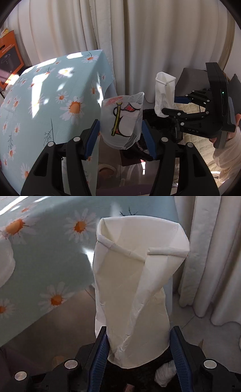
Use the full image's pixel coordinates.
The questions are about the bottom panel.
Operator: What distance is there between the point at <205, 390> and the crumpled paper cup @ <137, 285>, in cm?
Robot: 6.1 centimetres or so.
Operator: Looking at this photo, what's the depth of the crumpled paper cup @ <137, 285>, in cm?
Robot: About 9.1 centimetres.
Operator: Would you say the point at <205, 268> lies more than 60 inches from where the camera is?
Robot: Nope.
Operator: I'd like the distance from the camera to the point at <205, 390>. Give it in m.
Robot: Estimated at 0.060 metres.
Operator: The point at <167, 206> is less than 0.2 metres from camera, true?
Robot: Nope.
